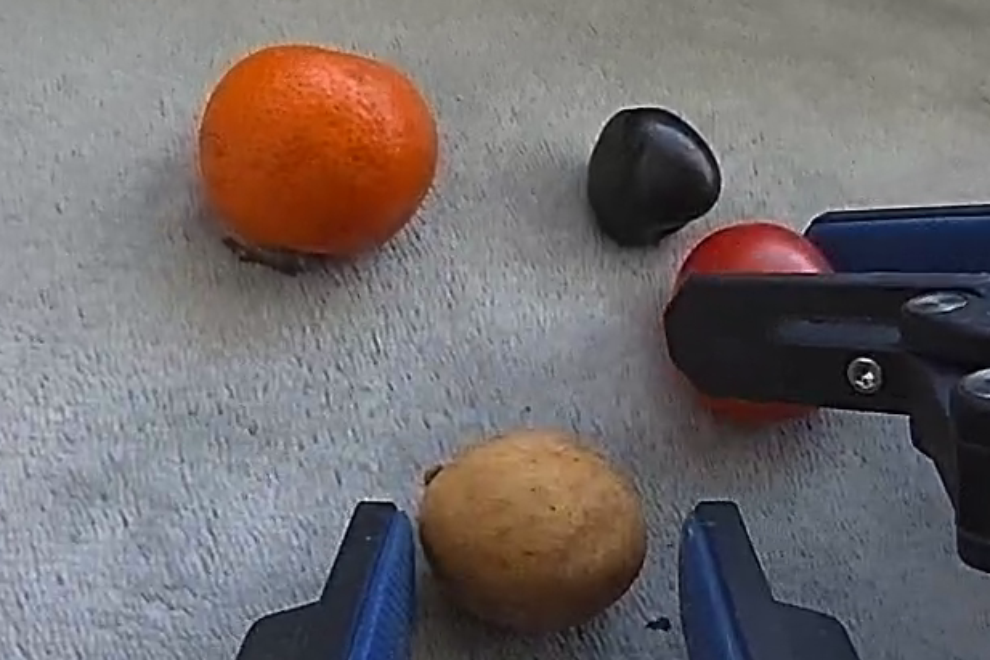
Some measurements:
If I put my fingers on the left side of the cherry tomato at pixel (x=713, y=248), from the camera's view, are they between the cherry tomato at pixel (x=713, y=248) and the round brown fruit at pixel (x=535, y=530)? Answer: yes
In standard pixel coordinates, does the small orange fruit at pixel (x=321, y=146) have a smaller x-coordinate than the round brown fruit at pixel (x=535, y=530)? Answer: yes
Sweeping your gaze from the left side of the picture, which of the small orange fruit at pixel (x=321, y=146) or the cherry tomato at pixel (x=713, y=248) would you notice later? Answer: the cherry tomato
